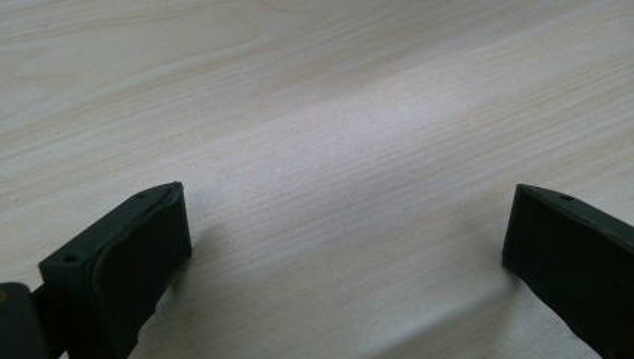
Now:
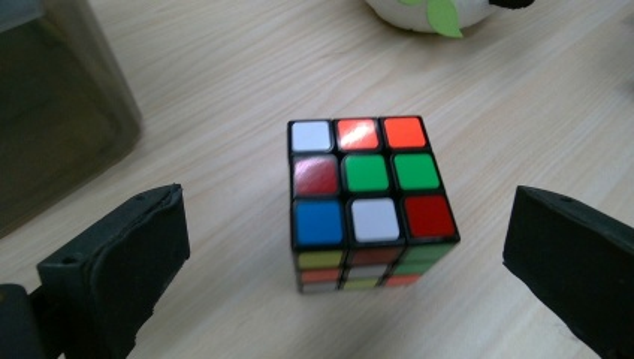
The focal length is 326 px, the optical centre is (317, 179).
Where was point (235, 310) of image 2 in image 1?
[581, 21]
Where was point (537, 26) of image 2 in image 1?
out of view
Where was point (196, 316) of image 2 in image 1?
[540, 18]
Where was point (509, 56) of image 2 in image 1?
out of view
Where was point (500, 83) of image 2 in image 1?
out of view
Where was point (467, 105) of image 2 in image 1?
out of view
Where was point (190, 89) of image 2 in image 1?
out of view
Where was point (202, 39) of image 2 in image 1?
out of view
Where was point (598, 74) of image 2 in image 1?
out of view
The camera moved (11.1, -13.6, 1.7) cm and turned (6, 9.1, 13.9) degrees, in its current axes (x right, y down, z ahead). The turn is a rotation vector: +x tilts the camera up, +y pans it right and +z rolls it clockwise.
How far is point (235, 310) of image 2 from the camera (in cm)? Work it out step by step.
Match in image 1: (581, 21)
Lens distortion: small
With the camera's turn undone = (581, 21) rotated by (-6, -9.1, -13.9) degrees = (461, 29)
Parallax in y = 29 - 310 = -281 px
Pixels from centre = 29 - 179 = -150 px
Depth = (focal length * move down - pixels from centre * move ahead) / parallax = (326 * (-13.6) - (-150) * 1.7) / (-281) = (-4433.6 - (-255)) / (-281) = -4178.6 / (-281) = 14.9 cm
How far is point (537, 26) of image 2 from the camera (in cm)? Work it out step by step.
Match in image 1: out of view, so can't triangulate
Estimated depth ≈ 27.1 cm
